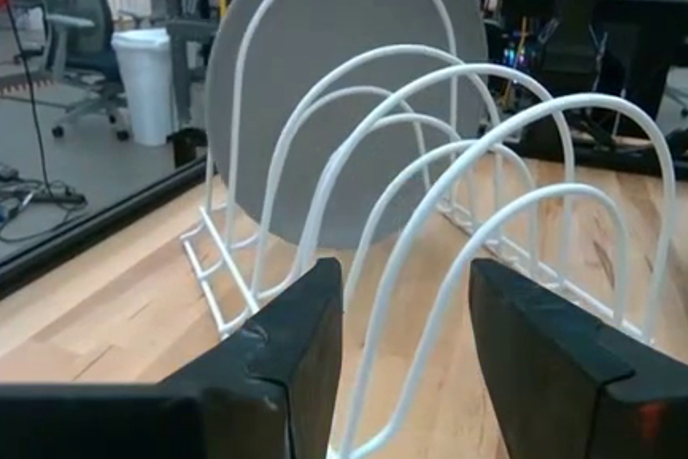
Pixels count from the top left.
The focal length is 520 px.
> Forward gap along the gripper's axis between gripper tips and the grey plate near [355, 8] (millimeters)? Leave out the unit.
312
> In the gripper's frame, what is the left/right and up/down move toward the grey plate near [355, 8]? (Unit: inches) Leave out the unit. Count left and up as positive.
+0.7, +2.2
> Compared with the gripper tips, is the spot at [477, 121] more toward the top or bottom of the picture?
top
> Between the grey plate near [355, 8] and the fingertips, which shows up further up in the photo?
the grey plate near [355, 8]
